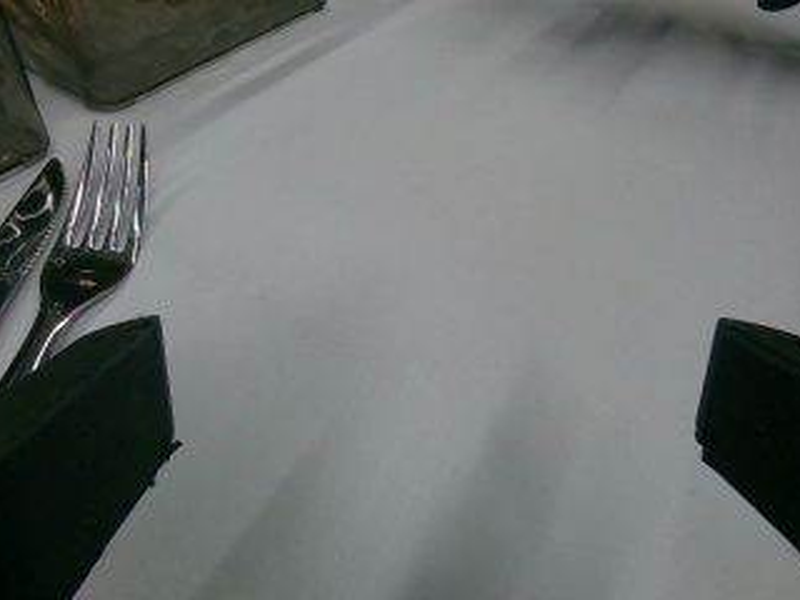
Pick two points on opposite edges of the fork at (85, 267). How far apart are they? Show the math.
True size ≈ 2.3 cm
Endpoints: (50, 254), (120, 280)
Size in the image = sqrt((120 - 50)^2 + (280 - 254)^2) = 75 px
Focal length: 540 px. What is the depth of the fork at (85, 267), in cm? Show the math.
Distance from the camera = focal length * true size / size in the image = 540 * 2.3 / 75 = 16.6 cm
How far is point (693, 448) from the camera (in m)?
0.154
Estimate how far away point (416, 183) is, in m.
0.209
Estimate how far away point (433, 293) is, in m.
0.175
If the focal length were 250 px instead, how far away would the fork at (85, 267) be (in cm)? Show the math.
Distance from the camera = focal length * true size / size in the image = 250 * 2.3 / 75 = 7.7 cm
